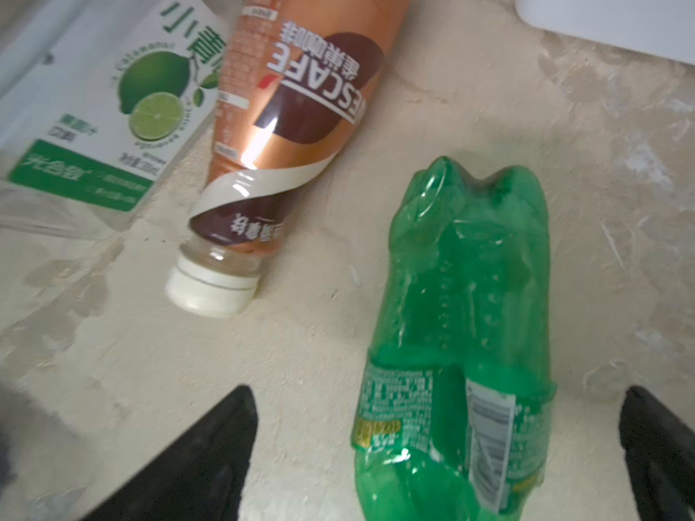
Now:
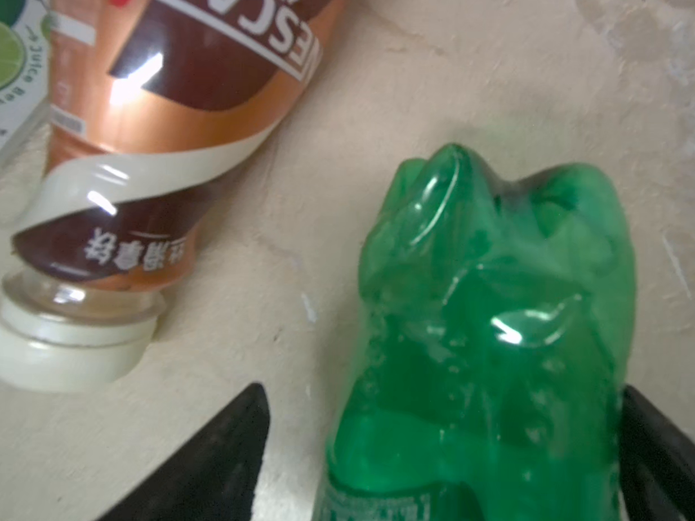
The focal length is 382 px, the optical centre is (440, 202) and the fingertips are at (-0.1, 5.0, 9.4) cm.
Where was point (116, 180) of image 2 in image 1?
[250, 185]
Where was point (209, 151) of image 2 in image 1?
[299, 168]
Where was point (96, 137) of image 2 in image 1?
[242, 159]
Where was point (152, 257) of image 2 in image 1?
[265, 233]
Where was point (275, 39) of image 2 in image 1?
[341, 101]
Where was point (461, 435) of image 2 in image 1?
[449, 331]
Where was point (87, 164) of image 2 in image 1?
[237, 175]
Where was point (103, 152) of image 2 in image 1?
[245, 168]
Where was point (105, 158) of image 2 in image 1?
[246, 171]
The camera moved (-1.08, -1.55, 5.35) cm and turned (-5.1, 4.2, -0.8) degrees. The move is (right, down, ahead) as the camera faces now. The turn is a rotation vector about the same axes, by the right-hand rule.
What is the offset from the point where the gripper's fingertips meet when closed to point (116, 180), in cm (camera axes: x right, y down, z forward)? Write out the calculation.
Same point in image 1: (250, 185)
Lens distortion: small
Without the rotation = (250, 185) rotated by (5.1, -4.2, 0.8) degrees = (212, 146)
Disparity in x = 212 - 116 = 96 px
Pixels from centre = 212 - 440 = -228 px
Depth = (focal length × move right - pixels from centre × move ahead) / disparity = (382 × (-1.08) - (-228) × 5.35) / 96 = (-412.56 - (-1219.8)) / 96 = 807.24 / 96 = 8.4 cm
Right of the camera = (x - centre x) × depth / focal length = (116 - 440) × 8.4 / 382 = -7.1 cm
Down from the camera = (y - centre y) × depth / focal length = (180 - 202) × 8.4 / 382 = -0.5 cm
Offset = (right, down, depth) - fingertips = (-7.1, -0.5, 8.4) - (-0.1, 5.0, 9.4) = (-7.0, -5.5, -1.0) cm
Is that point where the fingertips would close? no
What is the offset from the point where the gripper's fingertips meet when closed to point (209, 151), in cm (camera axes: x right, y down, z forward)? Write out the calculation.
Same point in image 1: (299, 168)
Lens distortion: small
Without the rotation = (299, 168) rotated by (5.1, -4.2, 0.8) degrees = (265, 129)
Disparity in x = 265 - 209 = 56 px
Pixels from centre = 265 - 440 = -175 px
Depth = (focal length × move right - pixels from centre × move ahead) / disparity = (382 × (-1.08) - (-175) × 5.35) / 56 = (-412.56 - (-936.25)) / 56 = 523.69 / 56 = 9.4 cm
Right of the camera = (x - centre x) × depth / focal length = (209 - 440) × 9.4 / 382 = -5.7 cm
Down from the camera = (y - centre y) × depth / focal length = (151 - 202) × 9.4 / 382 = -1.3 cm
Offset = (right, down, depth) - fingertips = (-5.7, -1.3, 9.4) - (-0.1, 5.0, 9.4) = (-5.6, -6.3, 0.0) cm
Is that point where the fingertips would close? no
